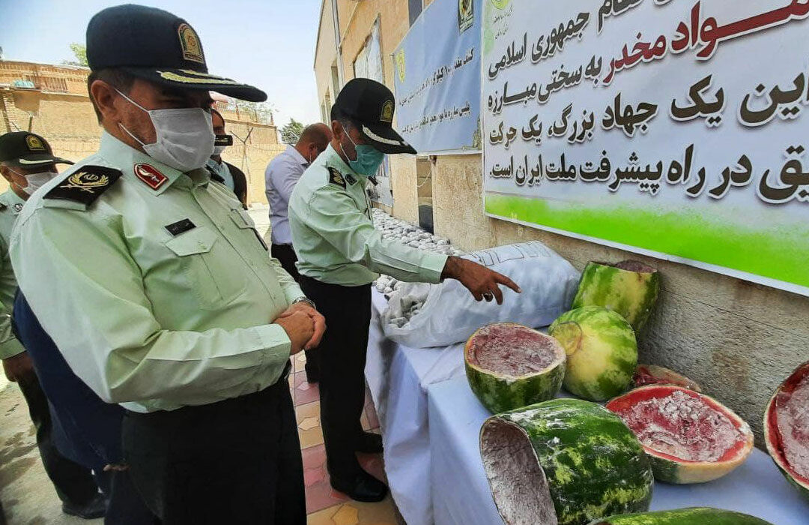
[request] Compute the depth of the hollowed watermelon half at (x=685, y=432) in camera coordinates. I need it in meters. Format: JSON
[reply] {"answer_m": 0.73}
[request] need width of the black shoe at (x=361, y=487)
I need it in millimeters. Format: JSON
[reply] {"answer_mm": 93}
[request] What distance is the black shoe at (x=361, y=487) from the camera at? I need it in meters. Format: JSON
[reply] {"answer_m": 1.34}
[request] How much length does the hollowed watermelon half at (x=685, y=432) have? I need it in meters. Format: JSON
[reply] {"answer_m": 0.24}
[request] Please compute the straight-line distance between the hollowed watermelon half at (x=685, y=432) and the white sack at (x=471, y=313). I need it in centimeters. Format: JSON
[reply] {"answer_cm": 50}
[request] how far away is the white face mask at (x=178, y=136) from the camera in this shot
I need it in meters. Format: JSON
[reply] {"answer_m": 0.73}
